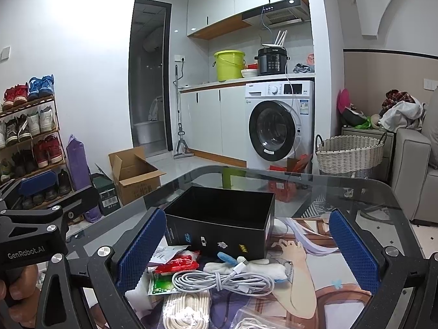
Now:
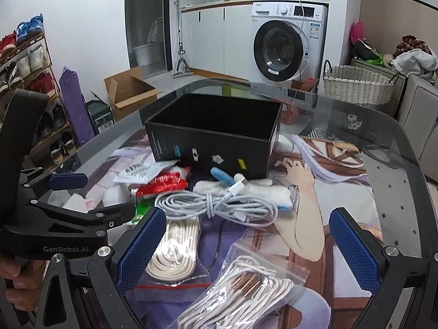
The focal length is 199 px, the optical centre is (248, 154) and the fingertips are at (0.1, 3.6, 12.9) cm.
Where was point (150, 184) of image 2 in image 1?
[167, 264]
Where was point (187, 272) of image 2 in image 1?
out of view
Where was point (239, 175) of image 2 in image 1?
[240, 257]
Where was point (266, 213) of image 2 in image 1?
[265, 285]
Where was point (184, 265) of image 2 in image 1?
[199, 326]
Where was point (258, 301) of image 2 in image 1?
out of view
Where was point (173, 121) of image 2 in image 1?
[182, 212]
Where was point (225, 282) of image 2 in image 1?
out of view
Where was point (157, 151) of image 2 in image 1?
[170, 236]
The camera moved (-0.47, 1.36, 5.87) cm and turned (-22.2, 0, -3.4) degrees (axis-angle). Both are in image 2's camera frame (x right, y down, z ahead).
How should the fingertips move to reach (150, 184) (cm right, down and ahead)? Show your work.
Same point in image 1: (167, 264)
Lens distortion: too large to triangulate
Depth by eye ≈ 20.3 cm
Right of the camera ≈ -11.0 cm
Down from the camera ≈ 3.4 cm
From the fingertips = (right, down, depth) - fingertips = (-11.0, 3.4, 20.3) - (0.1, 3.6, 12.9) = (-11.1, -0.2, 7.4) cm
Between the fingers? no
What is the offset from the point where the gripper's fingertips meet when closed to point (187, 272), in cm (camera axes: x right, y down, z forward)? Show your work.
Same point in image 1: out of view, so can't triangulate
Depth by eye ≈ 15.2 cm
Right of the camera ≈ -5.6 cm
Down from the camera ≈ 10.8 cm
From the fingertips = (right, down, depth) - fingertips = (-5.6, 10.8, 15.2) - (0.1, 3.6, 12.9) = (-5.7, 7.2, 2.3) cm
Between the fingers? no
